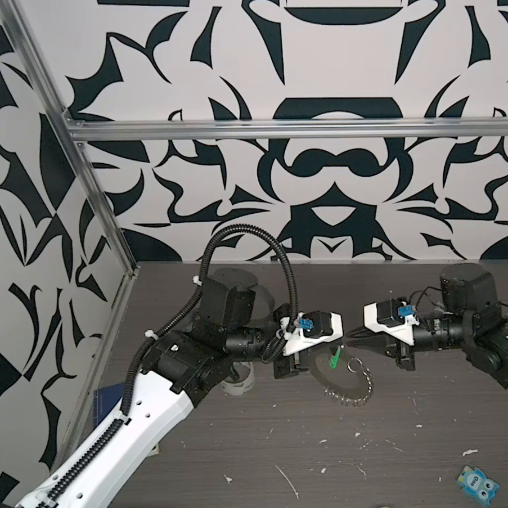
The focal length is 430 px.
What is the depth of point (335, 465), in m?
0.869
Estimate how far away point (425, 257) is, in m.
1.271
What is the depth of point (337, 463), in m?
0.875
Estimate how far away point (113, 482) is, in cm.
44.1
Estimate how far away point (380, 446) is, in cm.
89.6
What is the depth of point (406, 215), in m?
1.155
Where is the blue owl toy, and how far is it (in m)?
(473, 481), 0.831 m
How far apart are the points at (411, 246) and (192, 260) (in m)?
0.645
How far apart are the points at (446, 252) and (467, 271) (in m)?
0.727
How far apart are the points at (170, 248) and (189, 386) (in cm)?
83.9
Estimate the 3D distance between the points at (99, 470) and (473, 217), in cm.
108.1
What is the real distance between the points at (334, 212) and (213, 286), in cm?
70.2
